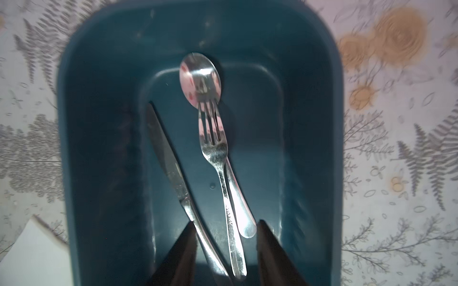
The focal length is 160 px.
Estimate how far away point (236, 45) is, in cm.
12.4
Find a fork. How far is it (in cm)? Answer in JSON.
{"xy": [213, 145], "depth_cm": 14.7}
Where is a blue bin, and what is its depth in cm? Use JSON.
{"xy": [268, 42], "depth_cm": 11.4}
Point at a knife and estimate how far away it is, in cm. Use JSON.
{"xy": [161, 146], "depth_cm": 15.7}
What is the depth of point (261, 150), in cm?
15.0
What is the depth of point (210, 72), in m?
0.14
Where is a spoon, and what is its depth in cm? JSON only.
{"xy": [199, 76], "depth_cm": 13.5}
